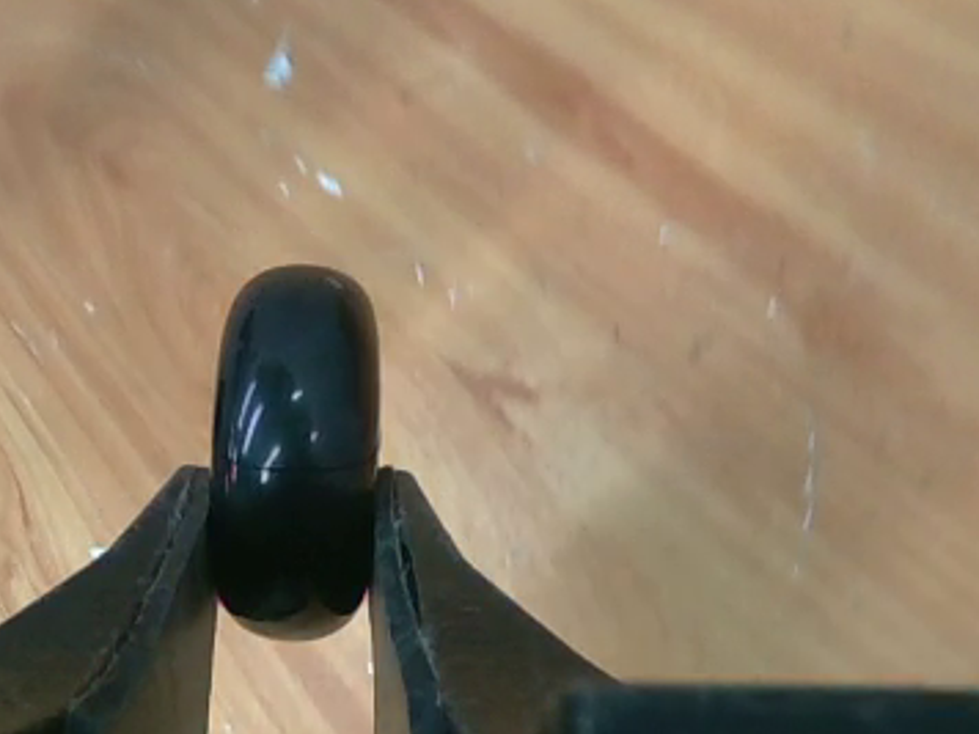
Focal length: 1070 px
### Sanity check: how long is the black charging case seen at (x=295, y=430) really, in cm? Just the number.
4.6

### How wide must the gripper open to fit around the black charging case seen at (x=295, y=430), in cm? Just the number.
2.0

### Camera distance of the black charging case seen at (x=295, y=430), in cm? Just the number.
12.5

